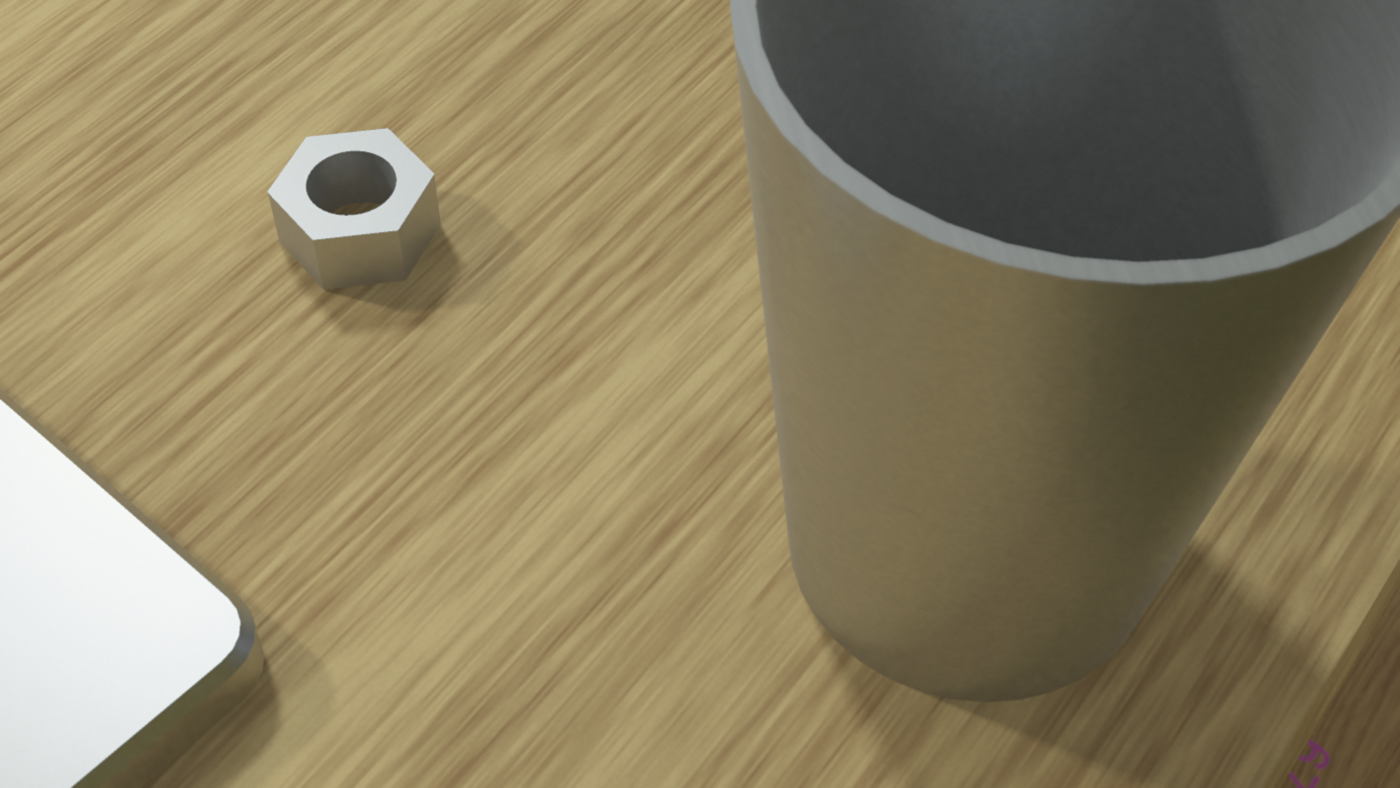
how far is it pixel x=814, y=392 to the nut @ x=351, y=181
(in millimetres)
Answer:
138 mm
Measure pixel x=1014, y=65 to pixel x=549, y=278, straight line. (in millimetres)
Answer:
104 mm
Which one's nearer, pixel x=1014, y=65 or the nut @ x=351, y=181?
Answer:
pixel x=1014, y=65
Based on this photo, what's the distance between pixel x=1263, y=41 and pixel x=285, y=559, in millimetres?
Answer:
169 mm
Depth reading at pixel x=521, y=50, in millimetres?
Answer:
382 mm
